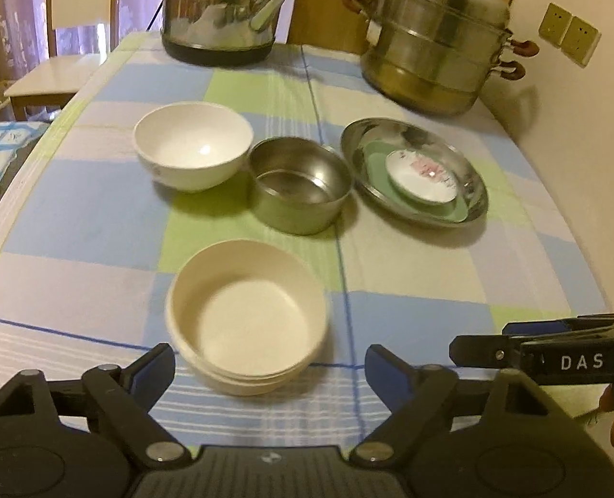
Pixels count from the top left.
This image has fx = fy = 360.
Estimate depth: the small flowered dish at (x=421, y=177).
Approximately 471 millimetres.
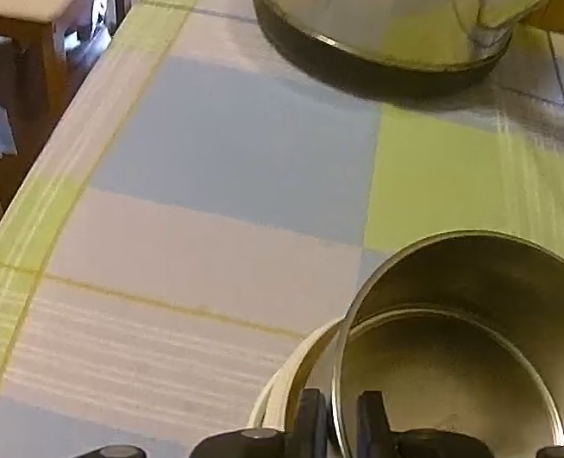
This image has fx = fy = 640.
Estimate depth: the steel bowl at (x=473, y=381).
Approximately 205 millimetres.
